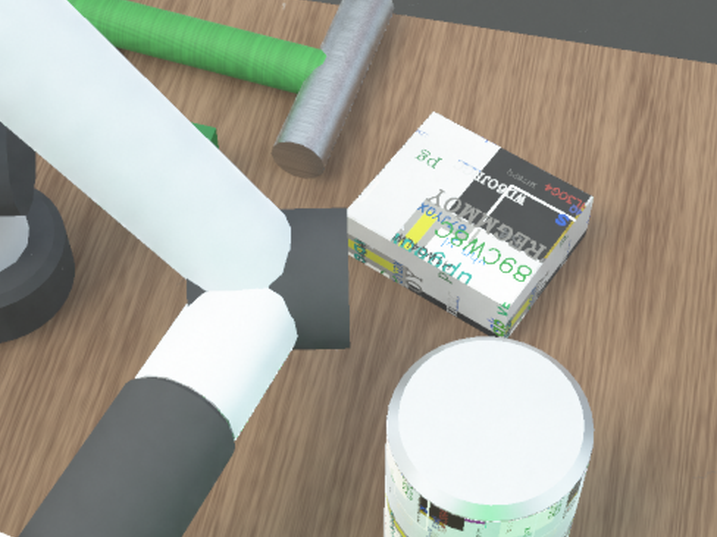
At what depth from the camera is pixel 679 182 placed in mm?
720

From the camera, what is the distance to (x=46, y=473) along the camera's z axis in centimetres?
63.4

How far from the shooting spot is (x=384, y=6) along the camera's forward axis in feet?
2.483

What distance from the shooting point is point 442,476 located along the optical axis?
51.1 centimetres

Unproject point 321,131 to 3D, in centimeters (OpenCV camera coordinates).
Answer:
(-1.8, -6.6, 70.7)

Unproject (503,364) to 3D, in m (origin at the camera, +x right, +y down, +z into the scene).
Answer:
(0.053, 0.035, 0.536)

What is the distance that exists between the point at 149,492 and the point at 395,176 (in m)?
0.239

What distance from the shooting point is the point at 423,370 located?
53.4cm

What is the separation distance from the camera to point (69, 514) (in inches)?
18.96

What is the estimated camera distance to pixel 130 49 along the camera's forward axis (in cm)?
75.7

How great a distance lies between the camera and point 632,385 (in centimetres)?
65.6

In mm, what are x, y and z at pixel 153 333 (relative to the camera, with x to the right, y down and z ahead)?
(-93, 30, 673)

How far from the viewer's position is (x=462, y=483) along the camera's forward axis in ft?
1.671
